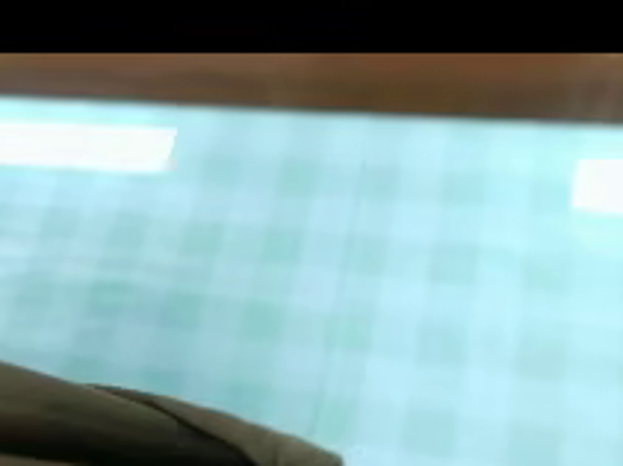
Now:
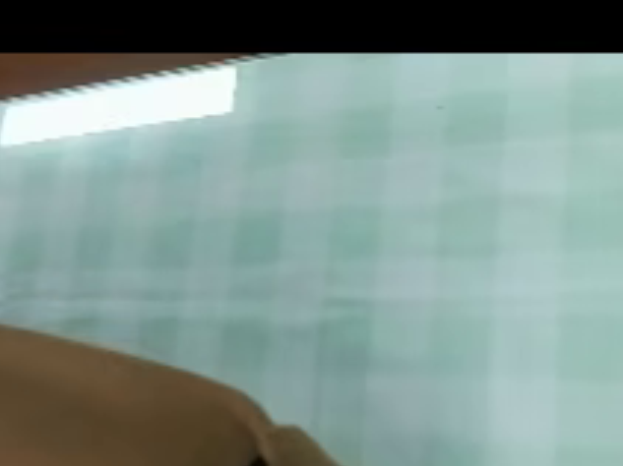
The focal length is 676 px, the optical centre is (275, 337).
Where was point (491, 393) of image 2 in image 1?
[450, 380]
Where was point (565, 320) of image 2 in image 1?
[508, 332]
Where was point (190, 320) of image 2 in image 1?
[202, 300]
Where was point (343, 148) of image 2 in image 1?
[347, 185]
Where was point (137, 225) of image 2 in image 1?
[160, 217]
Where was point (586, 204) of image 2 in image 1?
[528, 254]
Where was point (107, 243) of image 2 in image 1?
[130, 228]
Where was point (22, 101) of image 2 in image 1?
[58, 99]
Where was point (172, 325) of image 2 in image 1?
[185, 303]
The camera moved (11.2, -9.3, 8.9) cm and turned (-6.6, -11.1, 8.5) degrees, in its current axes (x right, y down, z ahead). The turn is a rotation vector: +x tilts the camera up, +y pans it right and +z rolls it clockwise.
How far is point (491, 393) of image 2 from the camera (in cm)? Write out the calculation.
Match in image 1: (450, 380)
Lens distortion: small
Without the rotation = (450, 380) rotated by (6.6, 11.1, -8.5) degrees = (598, 264)
Disparity in y = 264 − 393 = -129 px
Pixels from centre = 264 − 337 = -73 px
Depth = (focal length × move down − pixels from centre × move ahead) / disparity = (676 × (-9.3) − (-73) × 8.9) / (-129) = (-6286.8 − (-649.7)) / (-129) = -5637.1 / (-129) = 43.7 cm
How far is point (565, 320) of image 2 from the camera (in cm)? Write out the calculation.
Match in image 1: (508, 332)
Lens distortion: small
Without the rotation = (508, 332) rotated by (6.6, 11.1, -8.5) degrees = (661, 201)
Disparity in y = 201 − 320 = -119 px
Pixels from centre = 201 − 337 = -136 px
Depth = (focal length × move down − pixels from centre × move ahead) / disparity = (676 × (-9.3) − (-136) × 8.9) / (-119) = (-6286.8 − (-1210.4)) / (-119) = -5076.4 / (-119) = 42.7 cm
